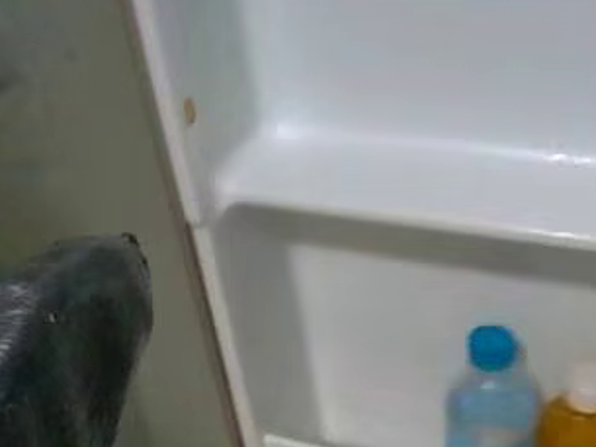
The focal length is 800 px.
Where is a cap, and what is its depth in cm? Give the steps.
Pixel: (589, 389)
Endpoints: (590, 364), (590, 412)
Size in pixels = 412 - 364 = 48 px
Real size ≈ 3.0 cm
Distance = focal length × real size / size in pixels = 800 × 3.0 / 48 = 50.0 cm
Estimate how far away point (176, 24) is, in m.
0.395
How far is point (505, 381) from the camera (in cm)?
48.2
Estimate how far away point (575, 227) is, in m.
0.397
